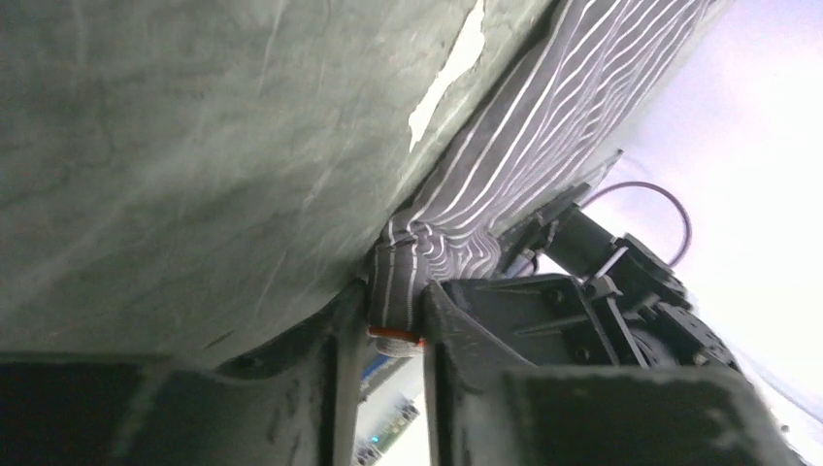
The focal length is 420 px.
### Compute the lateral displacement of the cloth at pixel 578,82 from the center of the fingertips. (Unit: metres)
right: 0.064

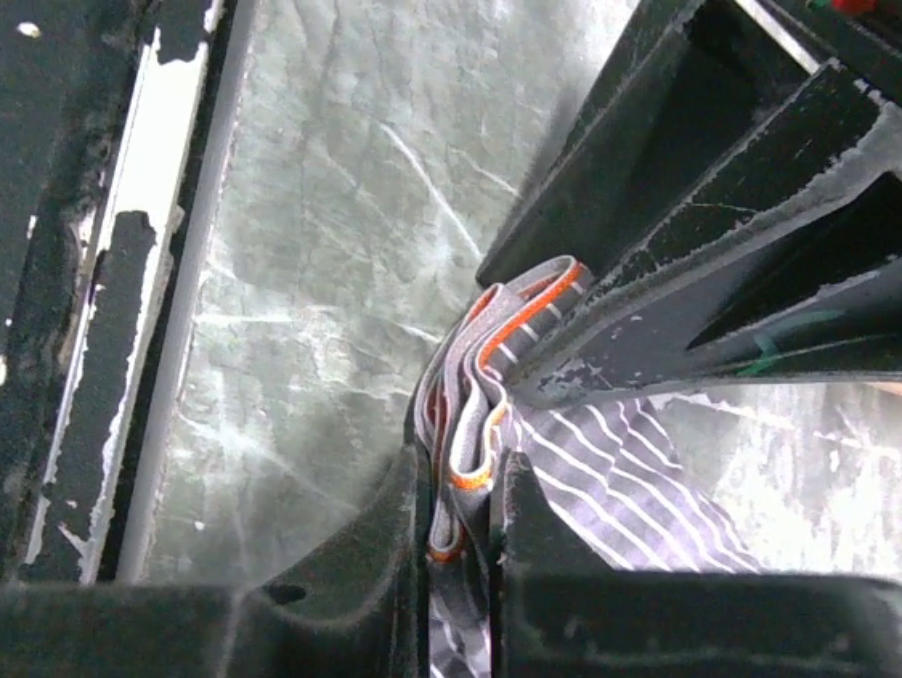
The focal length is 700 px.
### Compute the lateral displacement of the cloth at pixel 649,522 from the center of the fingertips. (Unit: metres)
right: 0.046

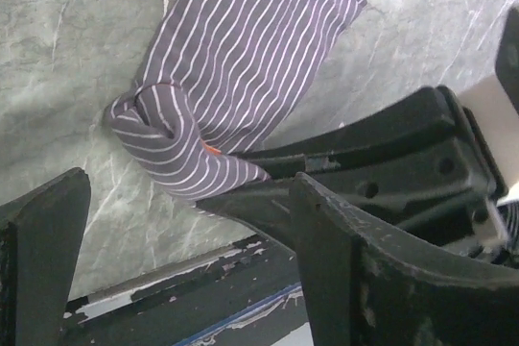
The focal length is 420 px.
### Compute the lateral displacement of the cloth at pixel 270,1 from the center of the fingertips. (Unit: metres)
right: 0.041

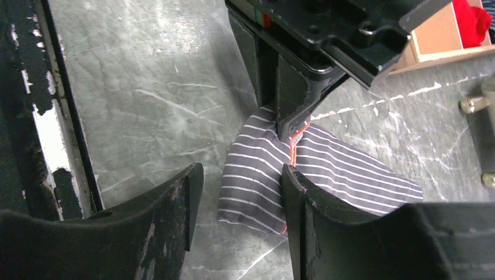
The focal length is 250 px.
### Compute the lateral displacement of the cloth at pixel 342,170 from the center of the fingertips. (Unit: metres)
right: 0.081

